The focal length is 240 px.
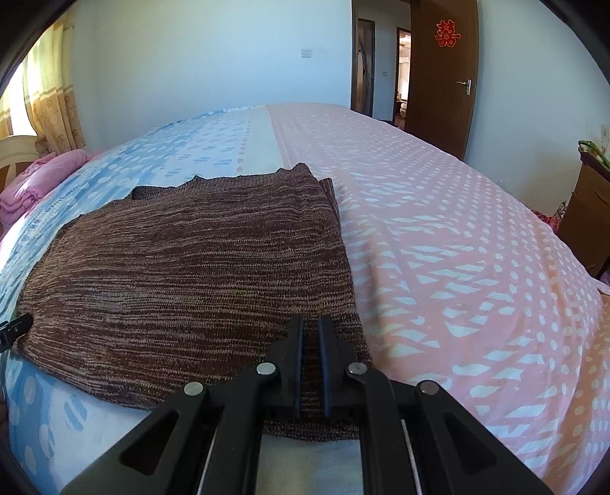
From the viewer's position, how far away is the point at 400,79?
302.0 centimetres

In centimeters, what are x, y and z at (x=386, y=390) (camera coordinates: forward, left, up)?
(6.3, -2.5, -4.0)

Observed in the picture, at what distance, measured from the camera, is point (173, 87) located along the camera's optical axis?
1.41m

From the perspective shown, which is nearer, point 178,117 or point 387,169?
point 387,169

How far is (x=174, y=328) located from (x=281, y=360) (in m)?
0.08

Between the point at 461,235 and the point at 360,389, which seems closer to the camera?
the point at 360,389

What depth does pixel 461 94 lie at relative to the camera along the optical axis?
1.35 metres

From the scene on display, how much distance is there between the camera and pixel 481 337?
11.6cm

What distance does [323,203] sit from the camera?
0.693ft

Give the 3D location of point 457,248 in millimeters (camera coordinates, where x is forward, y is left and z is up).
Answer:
(178, -133, 12)

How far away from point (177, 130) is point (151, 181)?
63.8cm

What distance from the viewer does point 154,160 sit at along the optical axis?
1.360 ft

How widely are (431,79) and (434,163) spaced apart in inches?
93.26

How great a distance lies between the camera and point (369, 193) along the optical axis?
0.811 feet

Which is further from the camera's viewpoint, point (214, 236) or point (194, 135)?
point (194, 135)

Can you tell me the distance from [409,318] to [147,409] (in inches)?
6.37

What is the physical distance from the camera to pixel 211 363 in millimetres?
110
